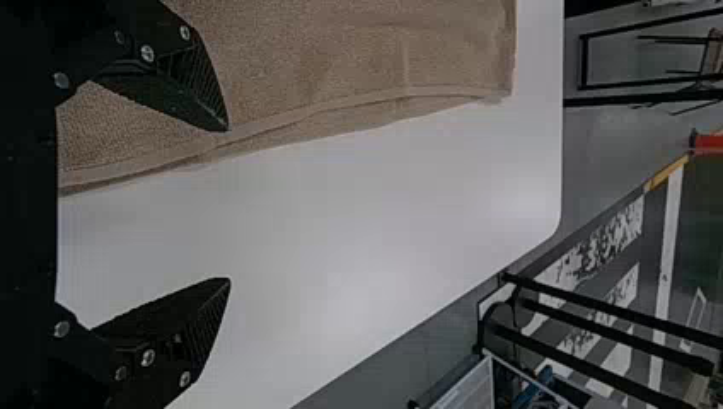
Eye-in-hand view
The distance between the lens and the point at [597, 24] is two hundred forty-nine centimetres.
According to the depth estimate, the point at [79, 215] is twenty-three centimetres from the camera.
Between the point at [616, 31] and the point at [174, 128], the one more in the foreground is the point at [174, 128].
